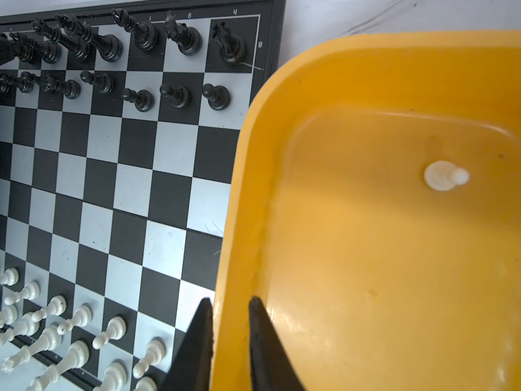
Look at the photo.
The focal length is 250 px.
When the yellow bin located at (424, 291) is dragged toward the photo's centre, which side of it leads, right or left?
left
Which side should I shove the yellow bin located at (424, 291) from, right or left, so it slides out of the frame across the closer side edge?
left
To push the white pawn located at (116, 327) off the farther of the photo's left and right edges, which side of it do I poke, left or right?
left
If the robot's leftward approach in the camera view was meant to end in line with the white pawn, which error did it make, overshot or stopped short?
stopped short
